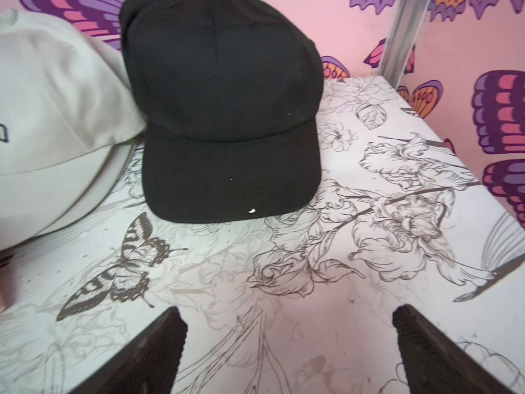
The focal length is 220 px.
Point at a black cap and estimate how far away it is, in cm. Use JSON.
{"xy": [225, 67], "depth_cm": 17.5}
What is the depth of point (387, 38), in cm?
40.4
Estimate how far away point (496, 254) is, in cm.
19.4
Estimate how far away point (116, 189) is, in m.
0.236
